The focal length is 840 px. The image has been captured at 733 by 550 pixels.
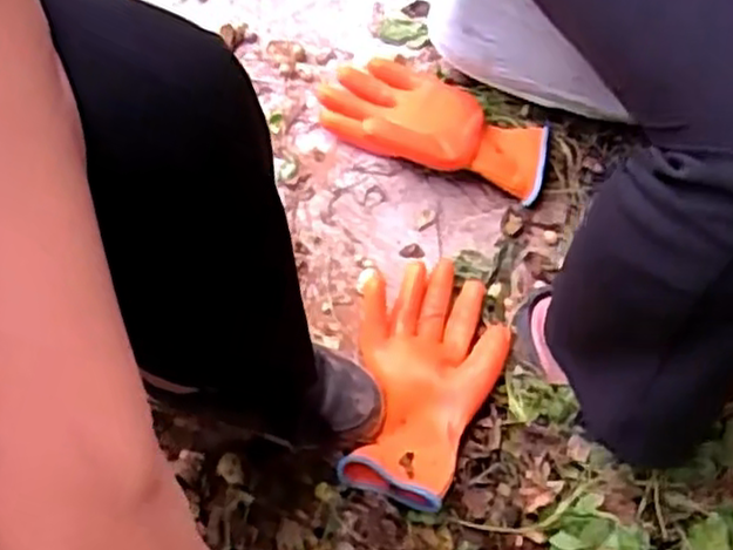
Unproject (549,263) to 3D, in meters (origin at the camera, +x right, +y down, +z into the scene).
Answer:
(0.190, -0.012, 0.871)

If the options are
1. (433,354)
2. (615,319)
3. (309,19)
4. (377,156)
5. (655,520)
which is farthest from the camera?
(309,19)

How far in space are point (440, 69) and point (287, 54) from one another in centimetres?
17.3

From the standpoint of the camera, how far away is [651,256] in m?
0.533

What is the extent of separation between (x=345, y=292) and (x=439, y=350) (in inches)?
4.59

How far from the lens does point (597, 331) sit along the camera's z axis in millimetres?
644

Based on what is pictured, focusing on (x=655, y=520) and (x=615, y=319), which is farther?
(x=655, y=520)

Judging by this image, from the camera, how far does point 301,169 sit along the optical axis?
2.987ft

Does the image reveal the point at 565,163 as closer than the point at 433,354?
No

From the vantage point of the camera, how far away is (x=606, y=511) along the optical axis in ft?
2.301

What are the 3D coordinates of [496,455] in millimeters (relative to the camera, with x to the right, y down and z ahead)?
(117, 163, 756)

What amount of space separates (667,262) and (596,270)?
4.68 inches

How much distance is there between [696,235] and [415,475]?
34.4 cm

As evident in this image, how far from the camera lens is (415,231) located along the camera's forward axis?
875mm

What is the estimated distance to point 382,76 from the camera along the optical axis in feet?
3.054

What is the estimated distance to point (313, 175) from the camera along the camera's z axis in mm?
907

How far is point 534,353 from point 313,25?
478mm

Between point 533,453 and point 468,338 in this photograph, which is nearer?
point 533,453

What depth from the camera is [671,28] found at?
0.546 meters

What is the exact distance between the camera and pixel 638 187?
0.550 metres

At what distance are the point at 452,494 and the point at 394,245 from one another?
0.868 ft

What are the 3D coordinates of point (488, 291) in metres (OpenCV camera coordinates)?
(0.122, 0.016, 0.837)

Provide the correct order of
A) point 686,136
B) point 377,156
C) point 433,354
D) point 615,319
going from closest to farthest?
point 686,136 → point 615,319 → point 433,354 → point 377,156
